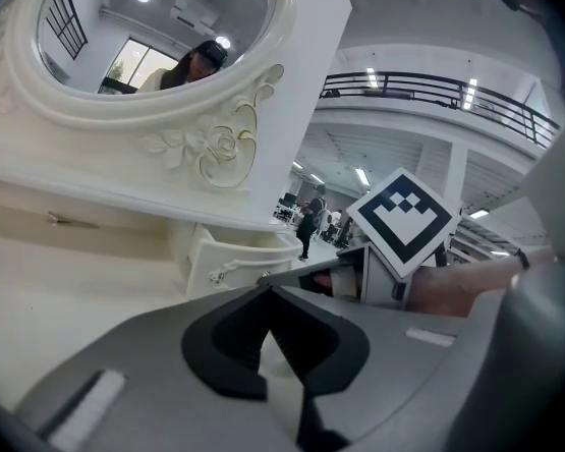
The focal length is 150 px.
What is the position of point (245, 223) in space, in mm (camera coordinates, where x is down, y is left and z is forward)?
(-3, 49, 203)

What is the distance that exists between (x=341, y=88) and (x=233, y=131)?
12.400 ft

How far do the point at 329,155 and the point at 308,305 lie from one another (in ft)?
14.955

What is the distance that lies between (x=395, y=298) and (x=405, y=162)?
4.087 m

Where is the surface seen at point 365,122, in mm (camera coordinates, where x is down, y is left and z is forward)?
(-1617, -1375, 2004)

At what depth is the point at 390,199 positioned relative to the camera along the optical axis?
10.1cm

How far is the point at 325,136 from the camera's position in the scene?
3.337 metres

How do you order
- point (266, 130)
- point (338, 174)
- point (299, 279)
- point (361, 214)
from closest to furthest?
point (361, 214), point (299, 279), point (266, 130), point (338, 174)

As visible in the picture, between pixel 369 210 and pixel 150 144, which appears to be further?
pixel 150 144

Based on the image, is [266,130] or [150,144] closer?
[150,144]

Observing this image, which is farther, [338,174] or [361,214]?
[338,174]

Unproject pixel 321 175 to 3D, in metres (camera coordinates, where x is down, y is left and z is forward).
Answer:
(-1.535, -1.207, 4.517)

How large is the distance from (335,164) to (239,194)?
4496 mm

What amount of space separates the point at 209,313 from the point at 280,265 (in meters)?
0.151

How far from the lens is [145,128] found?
0.478 feet

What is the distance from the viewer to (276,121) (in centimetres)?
34.7

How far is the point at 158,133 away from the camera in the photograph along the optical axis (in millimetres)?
167

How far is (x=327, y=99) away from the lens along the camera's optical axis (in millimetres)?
2276

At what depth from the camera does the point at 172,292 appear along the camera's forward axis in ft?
0.487

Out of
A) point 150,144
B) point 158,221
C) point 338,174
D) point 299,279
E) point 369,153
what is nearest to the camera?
point 299,279

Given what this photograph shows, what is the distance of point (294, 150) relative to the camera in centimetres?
45.9

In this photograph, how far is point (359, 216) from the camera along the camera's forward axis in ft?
0.360

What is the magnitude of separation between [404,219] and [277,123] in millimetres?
385
